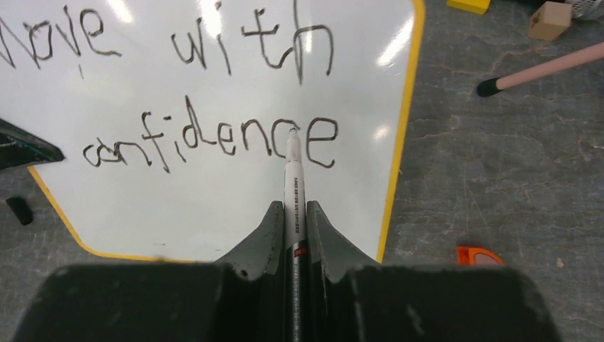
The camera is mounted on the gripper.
Q1. Please tell me the depth of the point at 305,87 as seen from the camera.
A1. Approximately 0.220 metres.

Q2. depth check: the point at 113,141 vs the point at 337,49, which is farther
A2. The point at 113,141.

Q3. Which object lies further away from the lens, the point at 190,162 or the point at 78,214?
A3. The point at 78,214.

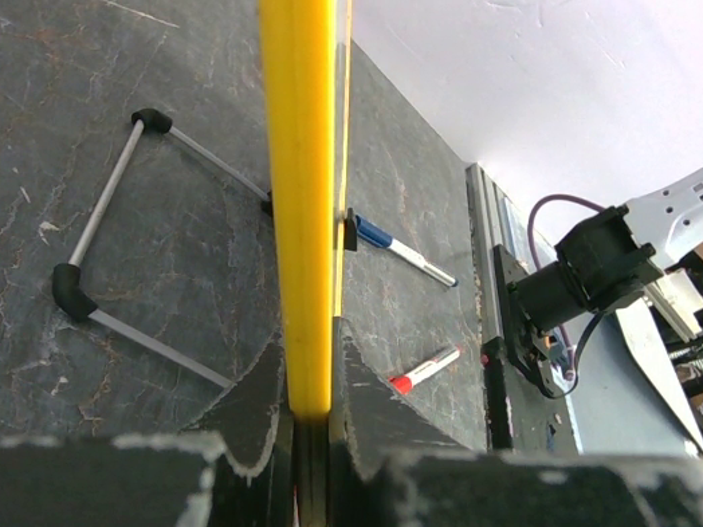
Q4. Please tell me the depth of the point at 424,431 as seen from the camera.
A4. Approximately 0.079 metres.

Q5. depth check: the point at 596,140 vs the point at 28,319, which is farther
A5. The point at 596,140.

Q6. Which object lies further away from the lens, the point at 674,111 or the point at 52,200?
A6. The point at 674,111.

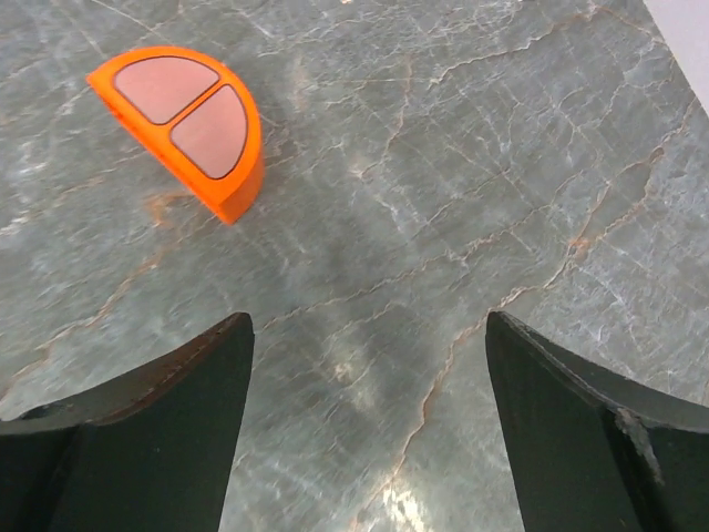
Q7. Please tell me the depth of the point at 81,297 as seen from the camera.
A7. Approximately 0.183 metres.

Q8. depth check: the point at 100,500 vs the point at 442,59, which is farther
A8. The point at 442,59.

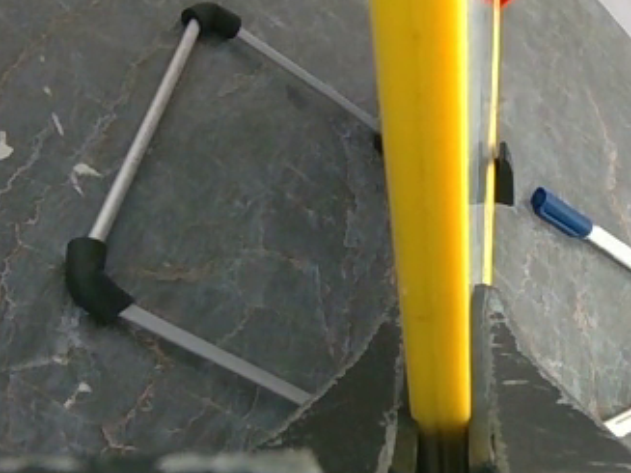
Q9. Please tell me the depth of the point at 301,304 as seen from the camera.
A9. Approximately 0.300 metres.

Q10. depth check: the point at 506,18 vs the point at 456,172, which is farther
A10. The point at 506,18.

